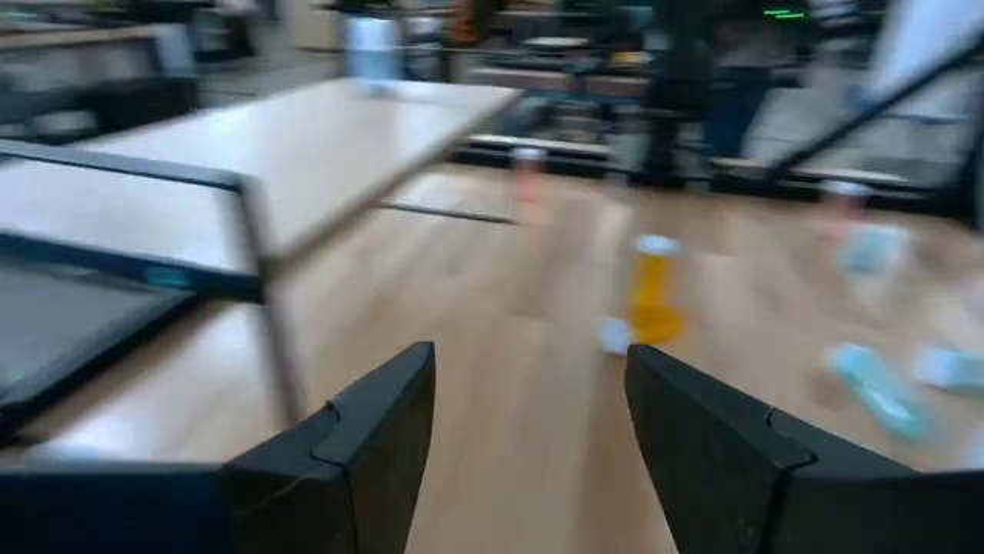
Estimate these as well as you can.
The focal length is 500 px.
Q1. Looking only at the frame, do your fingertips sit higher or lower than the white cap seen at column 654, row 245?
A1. lower

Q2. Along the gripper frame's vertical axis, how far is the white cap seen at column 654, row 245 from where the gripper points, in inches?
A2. down by 2.1

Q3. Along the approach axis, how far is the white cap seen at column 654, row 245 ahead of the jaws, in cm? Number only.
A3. 28.6

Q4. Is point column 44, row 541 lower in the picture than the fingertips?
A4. yes

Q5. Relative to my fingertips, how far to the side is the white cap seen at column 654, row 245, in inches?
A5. right by 4.5

